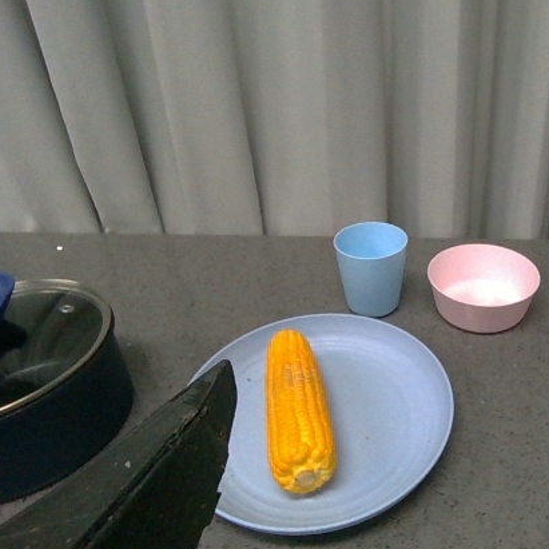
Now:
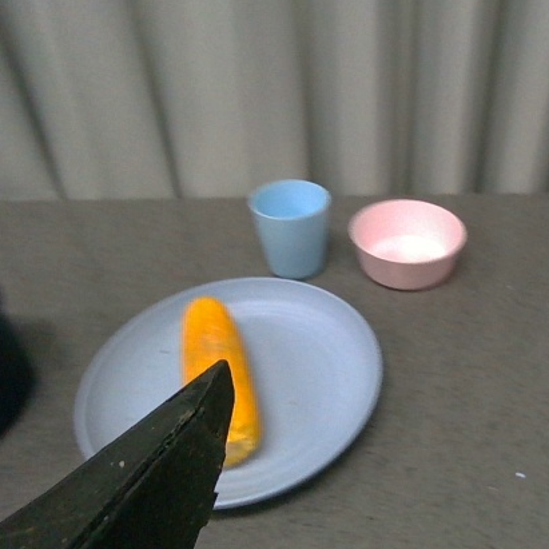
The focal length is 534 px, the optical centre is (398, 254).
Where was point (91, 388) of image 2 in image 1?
hidden
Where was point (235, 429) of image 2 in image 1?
[312, 458]
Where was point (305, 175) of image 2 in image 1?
[384, 217]
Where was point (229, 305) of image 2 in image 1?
[309, 338]
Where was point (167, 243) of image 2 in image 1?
[254, 277]
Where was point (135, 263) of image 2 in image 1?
[225, 295]
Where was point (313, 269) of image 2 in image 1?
[389, 308]
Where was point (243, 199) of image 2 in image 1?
[326, 239]
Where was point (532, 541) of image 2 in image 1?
out of view
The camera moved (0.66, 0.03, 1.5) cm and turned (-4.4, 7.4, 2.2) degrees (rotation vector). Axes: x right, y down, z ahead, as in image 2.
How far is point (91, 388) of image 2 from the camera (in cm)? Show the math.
Same point in image 1: hidden, so can't triangulate
Estimated depth ≈ 39.8 cm
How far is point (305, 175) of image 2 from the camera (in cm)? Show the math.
Same point in image 1: (384, 217)
Lens distortion: small
With the camera's turn undone = (384, 217) rotated by (4.4, -7.4, -2.2) degrees = (312, 177)
Parallax in x = 312 - 305 = 7 px, too small to triangulate
Estimated depth ≈ 70.6 cm
